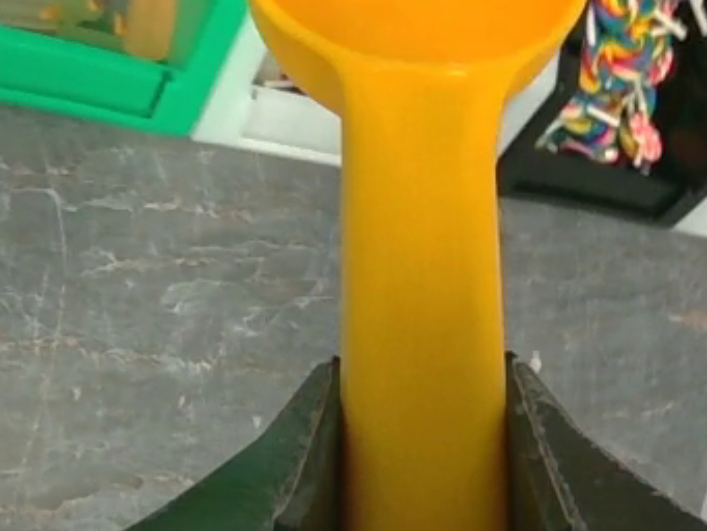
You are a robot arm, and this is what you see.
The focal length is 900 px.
Quick one: the spot at pixel (50, 469) nearer the lens than the spot at pixel (647, 403)? Reply YES or NO.
Answer:
YES
checking depth order, the spot at pixel (90, 181) or the spot at pixel (652, 102) nearer the camera?
Answer:
the spot at pixel (90, 181)
I'm trying to figure out if the spot at pixel (322, 337) or the spot at pixel (461, 496) is closer to the camera. Which?
Answer:
the spot at pixel (461, 496)
Check whether the distance from the camera to the spot at pixel (606, 204) exceeds 25 centimetres. Reply YES or NO.
Answer:
YES
